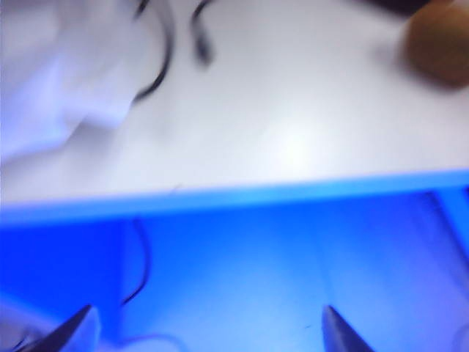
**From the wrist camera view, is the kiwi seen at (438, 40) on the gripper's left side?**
no

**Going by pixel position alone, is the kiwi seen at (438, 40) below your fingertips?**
No.

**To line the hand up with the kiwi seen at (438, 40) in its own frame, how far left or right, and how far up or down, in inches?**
Go 6.0 in right and 1.9 in up.

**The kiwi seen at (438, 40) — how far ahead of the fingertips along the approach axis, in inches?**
7.8 in or so.

